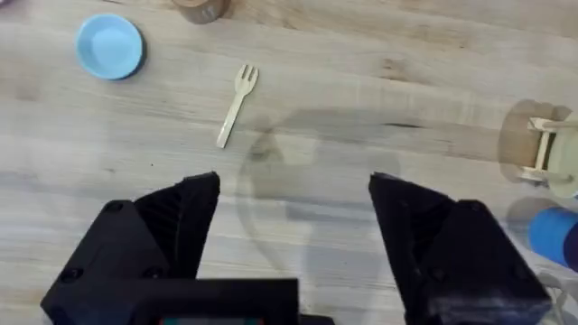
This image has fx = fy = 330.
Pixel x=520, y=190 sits 0.463 metres from the camera.
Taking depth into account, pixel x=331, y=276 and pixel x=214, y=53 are 0.337 metres apart.
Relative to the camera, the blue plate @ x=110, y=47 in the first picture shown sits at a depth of 0.412 metres.
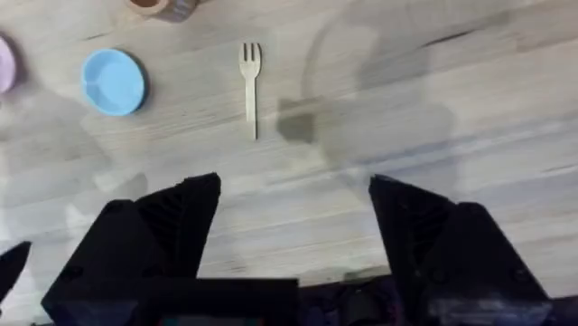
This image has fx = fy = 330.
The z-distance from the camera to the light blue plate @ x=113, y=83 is 0.405 metres.
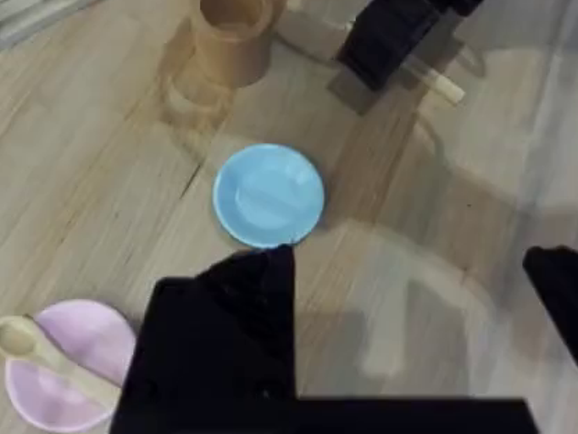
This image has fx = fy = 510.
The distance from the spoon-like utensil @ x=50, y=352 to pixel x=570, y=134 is 0.418 metres.
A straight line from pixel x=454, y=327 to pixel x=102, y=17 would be 0.361 metres long.
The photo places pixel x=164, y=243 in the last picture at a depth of 0.355 metres.
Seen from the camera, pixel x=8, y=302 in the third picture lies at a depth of 0.333 metres.
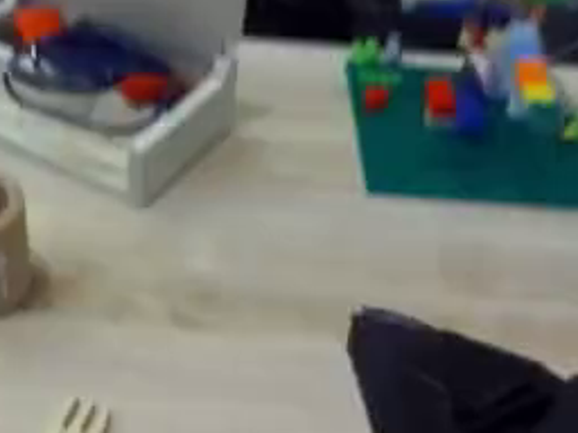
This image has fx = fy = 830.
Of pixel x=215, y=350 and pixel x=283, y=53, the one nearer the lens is pixel x=215, y=350.
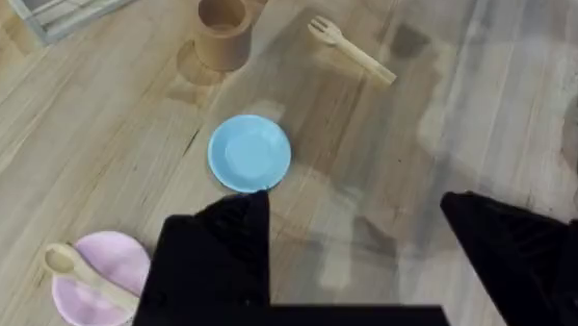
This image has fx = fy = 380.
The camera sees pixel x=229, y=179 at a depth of 0.351 metres.
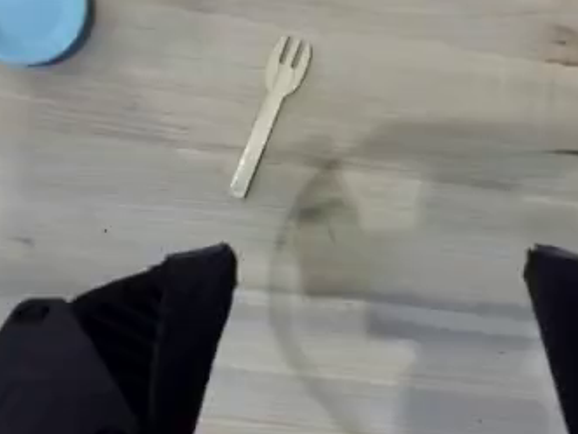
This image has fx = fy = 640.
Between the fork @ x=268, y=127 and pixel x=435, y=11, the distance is 0.137 metres.
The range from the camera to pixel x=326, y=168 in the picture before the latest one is 0.379 metres.
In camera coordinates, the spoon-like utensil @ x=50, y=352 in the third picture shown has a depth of 0.308 metres.
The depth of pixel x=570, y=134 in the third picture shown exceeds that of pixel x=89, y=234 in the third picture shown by 0.061 metres.
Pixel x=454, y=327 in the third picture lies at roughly 0.355 metres from the camera.
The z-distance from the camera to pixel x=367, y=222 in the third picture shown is 0.375 metres.
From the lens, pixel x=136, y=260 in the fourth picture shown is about 0.458 metres away.
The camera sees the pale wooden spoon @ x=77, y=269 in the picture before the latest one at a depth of 0.296 metres.
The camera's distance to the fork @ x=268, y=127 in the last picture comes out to 0.433 metres.
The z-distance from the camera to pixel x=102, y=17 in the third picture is 0.408 metres.
